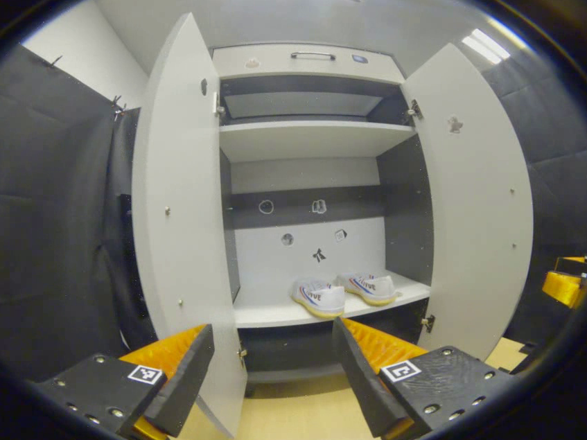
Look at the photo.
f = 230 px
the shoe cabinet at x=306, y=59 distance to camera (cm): 43.0
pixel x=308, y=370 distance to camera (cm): 55.9
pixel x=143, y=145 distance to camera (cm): 14.1
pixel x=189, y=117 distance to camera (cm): 24.3
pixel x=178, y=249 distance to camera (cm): 19.9
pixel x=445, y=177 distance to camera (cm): 41.7
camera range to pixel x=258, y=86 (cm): 49.5
